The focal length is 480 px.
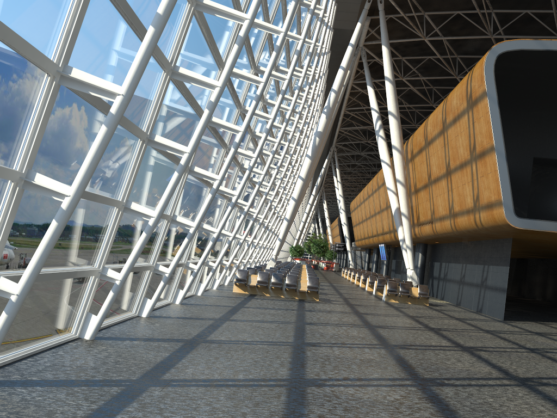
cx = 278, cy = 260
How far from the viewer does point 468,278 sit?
21.6 metres

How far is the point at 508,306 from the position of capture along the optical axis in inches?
1008

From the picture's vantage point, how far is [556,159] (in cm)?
1966

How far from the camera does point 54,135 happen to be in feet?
17.1

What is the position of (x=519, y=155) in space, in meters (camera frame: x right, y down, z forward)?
(9.87, -4.30, 19.63)

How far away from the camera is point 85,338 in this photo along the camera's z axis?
300 inches

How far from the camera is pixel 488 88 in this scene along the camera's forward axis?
13.9 m

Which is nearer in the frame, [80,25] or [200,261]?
[80,25]

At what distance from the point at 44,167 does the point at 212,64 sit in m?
5.25

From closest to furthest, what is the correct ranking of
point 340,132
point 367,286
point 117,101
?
1. point 117,101
2. point 367,286
3. point 340,132

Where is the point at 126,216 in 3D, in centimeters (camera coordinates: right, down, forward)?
(-253, -74, 798)

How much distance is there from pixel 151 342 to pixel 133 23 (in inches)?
184

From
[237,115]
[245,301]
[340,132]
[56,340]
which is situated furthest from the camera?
[340,132]

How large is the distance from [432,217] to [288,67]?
9.06 metres

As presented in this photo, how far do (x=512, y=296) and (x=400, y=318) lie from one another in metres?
27.0

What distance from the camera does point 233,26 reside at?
32.6ft

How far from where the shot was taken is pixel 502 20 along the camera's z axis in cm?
3057

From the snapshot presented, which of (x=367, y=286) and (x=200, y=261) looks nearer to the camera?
(x=200, y=261)

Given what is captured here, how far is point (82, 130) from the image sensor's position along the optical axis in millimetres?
5738

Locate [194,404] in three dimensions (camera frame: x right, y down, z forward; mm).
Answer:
(-878, 1500, 5012)

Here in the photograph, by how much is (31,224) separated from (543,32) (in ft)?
120

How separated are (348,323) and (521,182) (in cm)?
1177
